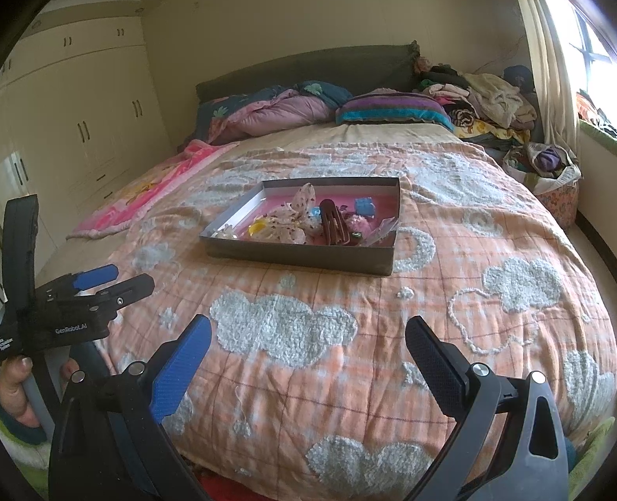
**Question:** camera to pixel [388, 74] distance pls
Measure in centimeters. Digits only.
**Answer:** 152.9

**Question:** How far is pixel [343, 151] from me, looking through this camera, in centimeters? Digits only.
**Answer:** 72.3

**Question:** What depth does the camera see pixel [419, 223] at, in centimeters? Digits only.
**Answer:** 34.7

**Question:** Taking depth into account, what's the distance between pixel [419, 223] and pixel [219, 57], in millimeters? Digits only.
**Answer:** 2693

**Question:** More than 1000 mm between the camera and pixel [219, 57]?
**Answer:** yes

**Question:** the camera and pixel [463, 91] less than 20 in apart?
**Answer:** no

